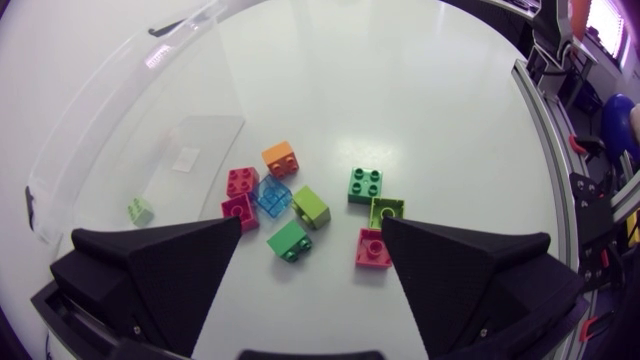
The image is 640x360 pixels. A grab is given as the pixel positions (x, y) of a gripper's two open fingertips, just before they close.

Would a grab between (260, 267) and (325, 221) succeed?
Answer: No

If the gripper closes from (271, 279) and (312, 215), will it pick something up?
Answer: No

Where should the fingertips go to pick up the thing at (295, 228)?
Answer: [[272, 224], [314, 269]]

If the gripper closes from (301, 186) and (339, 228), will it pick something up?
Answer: Yes

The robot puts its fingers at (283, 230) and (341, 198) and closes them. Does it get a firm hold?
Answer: No

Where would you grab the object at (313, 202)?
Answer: [[289, 201], [339, 219]]

